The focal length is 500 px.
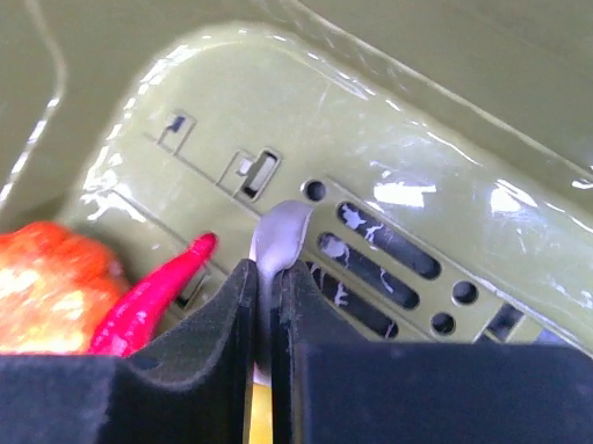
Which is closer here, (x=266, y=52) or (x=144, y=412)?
(x=144, y=412)

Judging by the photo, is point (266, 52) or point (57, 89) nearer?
point (57, 89)

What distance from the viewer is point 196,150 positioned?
0.795 feet

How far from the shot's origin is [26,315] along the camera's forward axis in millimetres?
197

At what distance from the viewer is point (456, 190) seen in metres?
0.211

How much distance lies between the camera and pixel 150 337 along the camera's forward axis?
19.1 cm

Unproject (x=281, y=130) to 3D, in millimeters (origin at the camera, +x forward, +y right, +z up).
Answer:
(232, -7, 42)

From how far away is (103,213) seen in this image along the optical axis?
0.834 ft

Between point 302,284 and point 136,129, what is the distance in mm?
165

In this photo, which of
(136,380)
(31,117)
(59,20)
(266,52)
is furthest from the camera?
(266,52)

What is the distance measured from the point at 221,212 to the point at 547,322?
14.9cm

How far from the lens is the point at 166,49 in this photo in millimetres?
236

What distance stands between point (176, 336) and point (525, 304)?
0.164m

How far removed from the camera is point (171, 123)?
24.4 centimetres

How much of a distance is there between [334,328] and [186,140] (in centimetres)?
17.4

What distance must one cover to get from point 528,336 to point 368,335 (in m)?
0.065

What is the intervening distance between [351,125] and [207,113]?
70mm

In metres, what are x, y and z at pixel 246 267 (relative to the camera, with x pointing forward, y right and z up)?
(0.132, -0.013, -0.012)

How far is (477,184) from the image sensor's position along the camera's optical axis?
8.20 inches

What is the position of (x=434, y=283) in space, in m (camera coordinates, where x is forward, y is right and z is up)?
(0.215, 0.059, -0.026)

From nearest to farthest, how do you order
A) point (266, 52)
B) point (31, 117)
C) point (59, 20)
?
point (59, 20)
point (31, 117)
point (266, 52)

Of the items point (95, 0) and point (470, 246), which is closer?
point (95, 0)

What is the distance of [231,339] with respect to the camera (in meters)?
0.089
